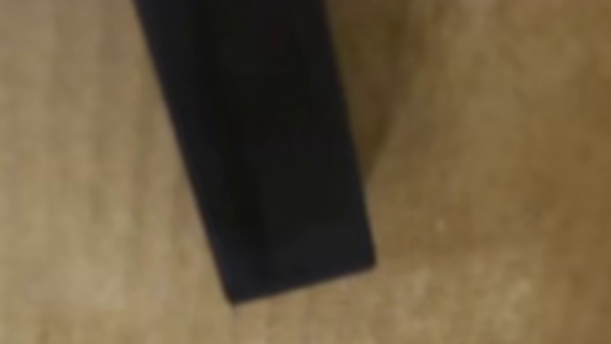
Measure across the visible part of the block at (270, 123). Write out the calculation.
True span ≈ 1.5 cm
Opposite edges: (179, 148), (345, 103)
Span in the image = √((345 − 179)² + (148 − 103)²) = 172 px
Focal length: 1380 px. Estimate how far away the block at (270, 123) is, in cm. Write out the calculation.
Depth = focal length × true span ÷ span in the image = 1380 × 1.5 ÷ 172 = 12.0 cm
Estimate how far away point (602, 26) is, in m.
0.13
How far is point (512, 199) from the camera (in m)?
0.14
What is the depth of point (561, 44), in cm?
13.3
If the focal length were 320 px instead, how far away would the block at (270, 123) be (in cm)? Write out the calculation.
Depth = focal length × true span ÷ span in the image = 320 × 1.5 ÷ 172 = 2.8 cm
